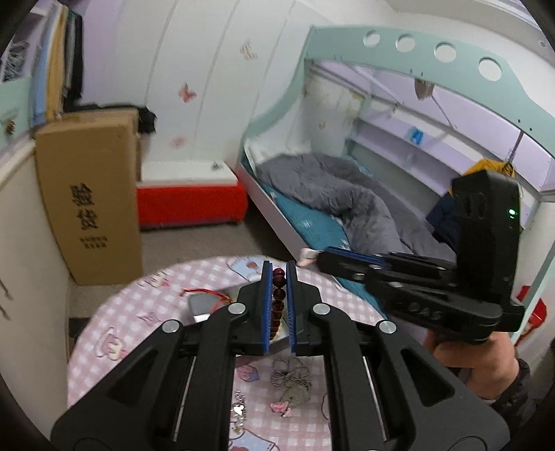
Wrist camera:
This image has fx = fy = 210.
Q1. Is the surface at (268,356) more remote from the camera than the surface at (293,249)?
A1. No.

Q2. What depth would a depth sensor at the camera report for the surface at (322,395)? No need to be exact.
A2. 216 millimetres.

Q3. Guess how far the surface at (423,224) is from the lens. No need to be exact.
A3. 1196 millimetres.

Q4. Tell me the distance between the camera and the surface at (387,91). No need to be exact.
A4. 1412 millimetres.

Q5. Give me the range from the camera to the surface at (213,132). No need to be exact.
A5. 1418 millimetres.

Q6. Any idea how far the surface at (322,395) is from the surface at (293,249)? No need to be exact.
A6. 901 millimetres.

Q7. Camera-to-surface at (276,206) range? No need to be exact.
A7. 1235 millimetres.

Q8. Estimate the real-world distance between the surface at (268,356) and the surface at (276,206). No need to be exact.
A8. 1009 millimetres.

